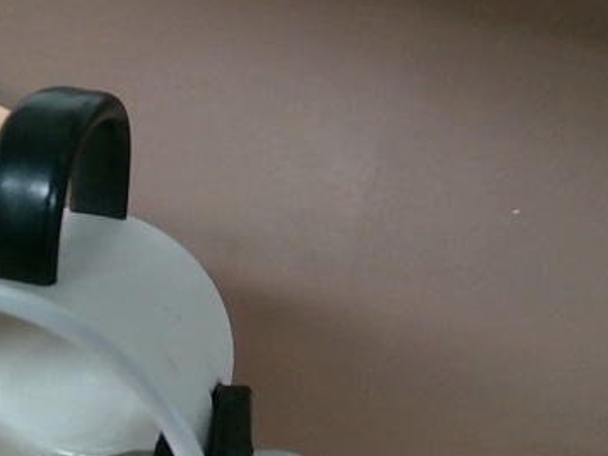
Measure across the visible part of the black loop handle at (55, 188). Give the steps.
Real size ≈ 4.0 cm
Opposite edges: (41, 283), (70, 89)
Size in pixels = sqrt((70 - 41)^2 + (283 - 89)^2) = 196 px
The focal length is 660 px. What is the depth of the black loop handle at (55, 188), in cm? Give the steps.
Depth = focal length * real size / size in pixels = 660 * 4.0 / 196 = 13.5 cm
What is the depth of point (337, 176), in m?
0.481
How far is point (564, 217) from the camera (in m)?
0.475
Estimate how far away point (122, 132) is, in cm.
16.0
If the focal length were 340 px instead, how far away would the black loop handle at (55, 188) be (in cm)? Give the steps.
Depth = focal length * real size / size in pixels = 340 * 4.0 / 196 = 6.9 cm
